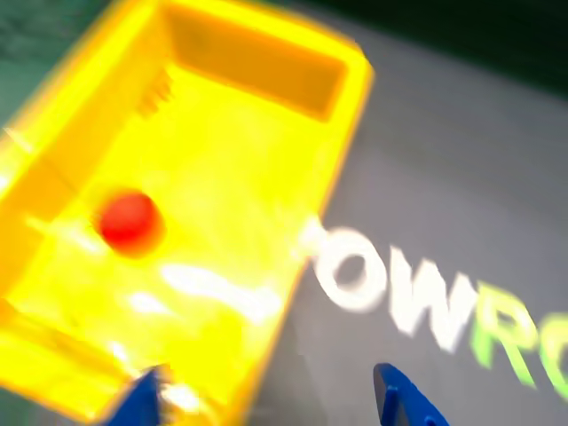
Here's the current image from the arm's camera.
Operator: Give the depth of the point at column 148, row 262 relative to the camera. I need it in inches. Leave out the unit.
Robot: 7.7
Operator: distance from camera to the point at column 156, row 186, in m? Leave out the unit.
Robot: 0.209
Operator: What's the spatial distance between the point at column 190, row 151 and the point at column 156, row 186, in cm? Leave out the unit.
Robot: 3.4
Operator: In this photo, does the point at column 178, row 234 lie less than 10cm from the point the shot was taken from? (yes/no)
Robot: No.
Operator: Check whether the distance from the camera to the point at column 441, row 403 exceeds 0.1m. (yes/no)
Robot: Yes.
